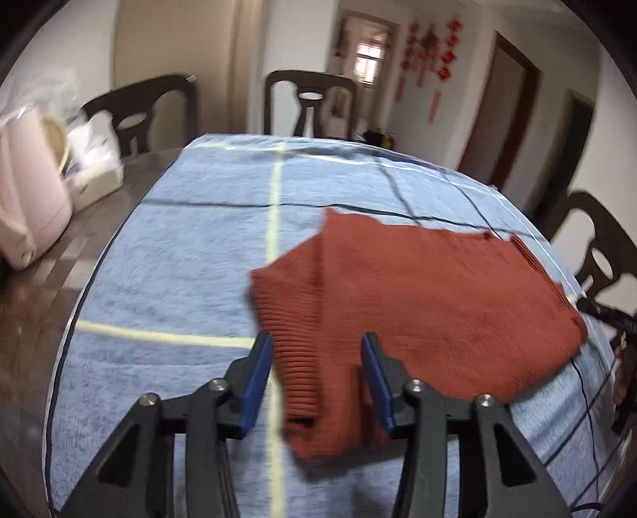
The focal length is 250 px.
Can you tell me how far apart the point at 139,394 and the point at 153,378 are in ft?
0.047

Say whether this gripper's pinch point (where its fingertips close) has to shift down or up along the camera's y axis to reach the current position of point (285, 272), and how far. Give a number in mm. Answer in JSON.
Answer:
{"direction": "up", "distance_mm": 36}

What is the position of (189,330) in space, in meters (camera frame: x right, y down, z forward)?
(-0.080, 0.036, 0.139)

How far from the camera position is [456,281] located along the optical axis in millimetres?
191

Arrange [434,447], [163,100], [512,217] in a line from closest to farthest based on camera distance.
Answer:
[434,447] → [512,217] → [163,100]

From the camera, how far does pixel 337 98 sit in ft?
12.214

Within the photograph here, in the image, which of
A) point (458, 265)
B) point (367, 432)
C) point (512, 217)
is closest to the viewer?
point (367, 432)

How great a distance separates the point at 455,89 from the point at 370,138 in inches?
61.55

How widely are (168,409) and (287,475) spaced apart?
2.78 inches

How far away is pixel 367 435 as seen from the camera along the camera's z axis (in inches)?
3.82

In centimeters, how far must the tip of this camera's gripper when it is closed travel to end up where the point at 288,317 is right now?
2.3

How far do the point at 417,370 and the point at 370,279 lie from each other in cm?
7.2

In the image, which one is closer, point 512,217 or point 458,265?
point 458,265

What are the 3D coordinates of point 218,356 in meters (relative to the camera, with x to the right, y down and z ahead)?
(-0.057, 0.049, 0.132)

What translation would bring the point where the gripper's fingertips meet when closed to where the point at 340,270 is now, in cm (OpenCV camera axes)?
(1.9, -3.7, 4.2)

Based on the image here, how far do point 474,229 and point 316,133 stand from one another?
84.3 cm

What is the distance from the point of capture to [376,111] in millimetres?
2881

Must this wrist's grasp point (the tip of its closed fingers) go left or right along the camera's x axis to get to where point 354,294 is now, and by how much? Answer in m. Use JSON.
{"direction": "right", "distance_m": 0.027}

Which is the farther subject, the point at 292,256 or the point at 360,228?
the point at 360,228

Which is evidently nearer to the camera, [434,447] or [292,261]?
[434,447]

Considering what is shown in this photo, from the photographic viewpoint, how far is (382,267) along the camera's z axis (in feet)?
0.603

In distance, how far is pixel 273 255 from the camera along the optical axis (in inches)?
7.77

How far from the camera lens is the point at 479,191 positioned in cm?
41.9

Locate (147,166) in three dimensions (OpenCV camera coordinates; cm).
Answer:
(-30.2, -19.2, 33.4)

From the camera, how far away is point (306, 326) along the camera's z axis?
142 millimetres

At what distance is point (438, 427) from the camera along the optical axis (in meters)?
0.055

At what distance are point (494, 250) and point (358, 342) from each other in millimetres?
246
